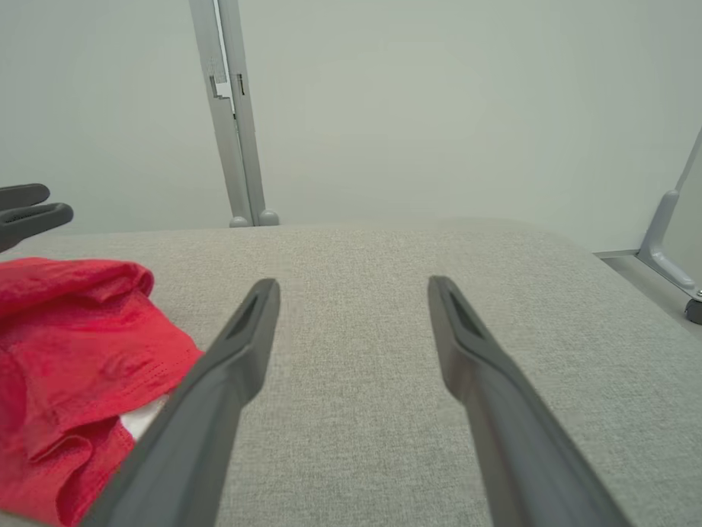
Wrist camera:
Which is farther from the spot the photo was taken from, the caster at 700,313 or the garment at 43,329?
1: the caster 2: the garment
1

What's farther from the viewpoint: the surface at 45,79 or the surface at 322,236?
1: the surface at 45,79 2: the surface at 322,236
1

what depth is the surface at 331,269 at
1: 562 mm 2: 348 mm
2

The surface at 365,386 is how far from the camera?
1: 433 mm 2: 235 mm 3: 128 mm 4: 69 mm
2

At what distance from the camera does the surface at 488,75 appear?
1: 1328 mm 2: 668 mm 3: 942 mm
2

What's the camera's distance to the surface at 294,404?
1: 386 mm 2: 129 mm 3: 74 mm 4: 223 mm
4

Work out how far the caster at 700,313 is from the garment at 43,329.
1: 1997 mm 2: 698 mm 3: 1181 mm 4: 413 mm
3

